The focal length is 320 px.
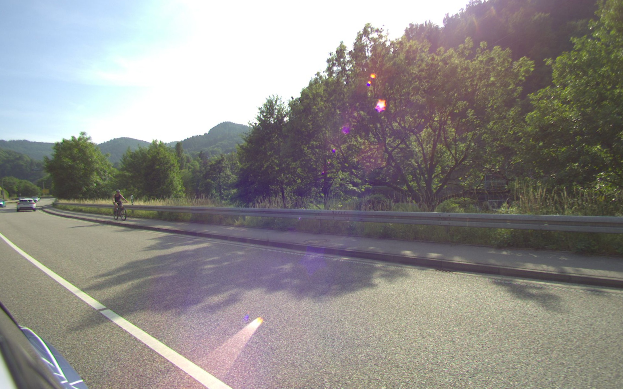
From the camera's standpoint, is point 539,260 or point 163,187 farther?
point 163,187

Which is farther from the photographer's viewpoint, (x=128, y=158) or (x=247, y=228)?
(x=128, y=158)

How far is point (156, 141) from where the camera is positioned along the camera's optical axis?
226ft

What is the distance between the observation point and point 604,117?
8275 millimetres

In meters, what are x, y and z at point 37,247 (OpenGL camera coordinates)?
(-8.52, -1.67, -10.24)

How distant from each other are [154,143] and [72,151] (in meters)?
15.4

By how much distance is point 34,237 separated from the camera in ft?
42.7

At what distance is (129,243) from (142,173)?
186 ft

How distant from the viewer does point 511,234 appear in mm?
7072

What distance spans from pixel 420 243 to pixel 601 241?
3368mm

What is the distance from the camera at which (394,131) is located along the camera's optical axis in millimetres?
23909

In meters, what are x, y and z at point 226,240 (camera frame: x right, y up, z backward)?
(-2.69, -1.54, -10.93)

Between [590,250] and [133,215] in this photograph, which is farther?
[133,215]

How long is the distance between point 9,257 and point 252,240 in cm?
635

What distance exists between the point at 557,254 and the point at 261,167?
892 inches

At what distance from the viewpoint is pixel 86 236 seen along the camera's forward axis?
13.1 m

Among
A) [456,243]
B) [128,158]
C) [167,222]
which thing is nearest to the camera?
[456,243]

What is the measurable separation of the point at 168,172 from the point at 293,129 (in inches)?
1940

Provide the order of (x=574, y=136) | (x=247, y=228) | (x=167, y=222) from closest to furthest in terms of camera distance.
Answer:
(x=574, y=136) < (x=247, y=228) < (x=167, y=222)

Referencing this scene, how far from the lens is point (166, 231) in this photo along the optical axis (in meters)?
13.8

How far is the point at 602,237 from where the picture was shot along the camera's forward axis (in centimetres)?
631

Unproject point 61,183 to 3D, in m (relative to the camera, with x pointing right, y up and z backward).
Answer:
(-39.63, 1.59, -52.23)

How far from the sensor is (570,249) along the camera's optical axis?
647 centimetres
